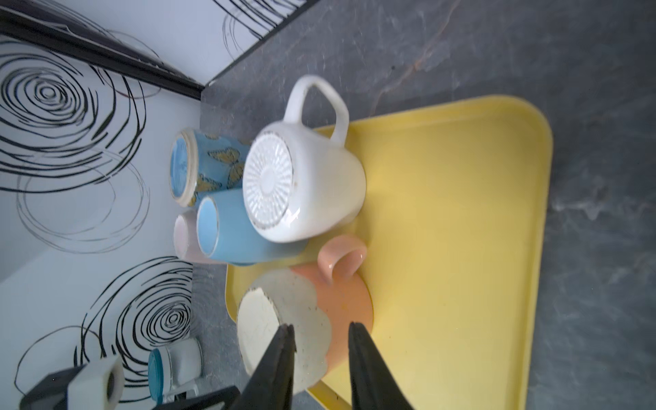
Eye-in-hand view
**Going by the image alone, is the mug @ (304, 177) on the right or the left of the yellow tray @ (449, 221)?
(a) left
(b) right**
a

**To get to the handle @ (344, 249), what vertical direction in the photo does the mug @ (304, 177) need to move in?
(a) down
(b) up**
a

**Horizontal direction for moving the yellow tray @ (449, 221) to the handle @ (344, 249)? (left/right)
(a) right
(b) left**
b

**Fingers open to 8 centimetres. Is the handle @ (344, 249) narrow enough for them?
(a) Yes
(b) No**
a

